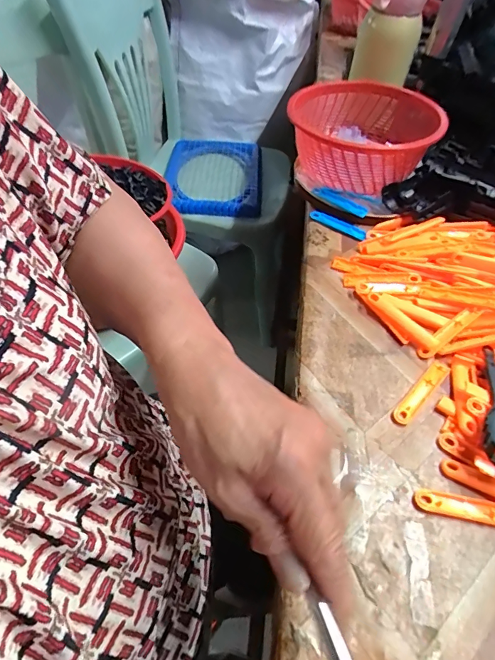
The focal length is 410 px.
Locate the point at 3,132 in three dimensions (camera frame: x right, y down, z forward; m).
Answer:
(-0.135, -0.109, 0.223)

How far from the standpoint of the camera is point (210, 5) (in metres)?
0.981

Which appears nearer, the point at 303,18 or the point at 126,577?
the point at 126,577

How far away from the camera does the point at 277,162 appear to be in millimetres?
1182

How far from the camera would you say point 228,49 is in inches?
40.54

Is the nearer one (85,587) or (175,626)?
(85,587)

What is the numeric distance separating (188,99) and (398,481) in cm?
116.2

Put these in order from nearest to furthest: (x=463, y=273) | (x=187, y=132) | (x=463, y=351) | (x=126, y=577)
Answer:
1. (x=126, y=577)
2. (x=463, y=351)
3. (x=463, y=273)
4. (x=187, y=132)

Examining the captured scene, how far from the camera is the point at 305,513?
0.190 metres

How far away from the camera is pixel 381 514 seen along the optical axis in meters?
0.273

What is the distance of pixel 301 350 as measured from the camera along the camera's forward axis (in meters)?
0.364

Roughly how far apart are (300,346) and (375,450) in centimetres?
11.0

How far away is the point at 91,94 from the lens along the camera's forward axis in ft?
2.416

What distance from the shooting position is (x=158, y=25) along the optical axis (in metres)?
0.990

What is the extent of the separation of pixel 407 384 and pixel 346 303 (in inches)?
3.98

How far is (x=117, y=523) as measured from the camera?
0.238m

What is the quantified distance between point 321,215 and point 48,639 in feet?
1.449

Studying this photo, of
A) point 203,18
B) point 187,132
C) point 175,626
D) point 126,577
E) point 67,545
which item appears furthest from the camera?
point 187,132

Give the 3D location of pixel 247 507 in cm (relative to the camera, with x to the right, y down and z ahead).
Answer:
(0.0, 8.7, 19.9)

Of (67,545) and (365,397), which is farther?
(365,397)

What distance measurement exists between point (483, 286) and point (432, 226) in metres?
0.094

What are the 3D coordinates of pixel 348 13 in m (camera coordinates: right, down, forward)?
(0.230, -0.722, 0.925)

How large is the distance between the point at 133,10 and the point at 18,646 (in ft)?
3.812
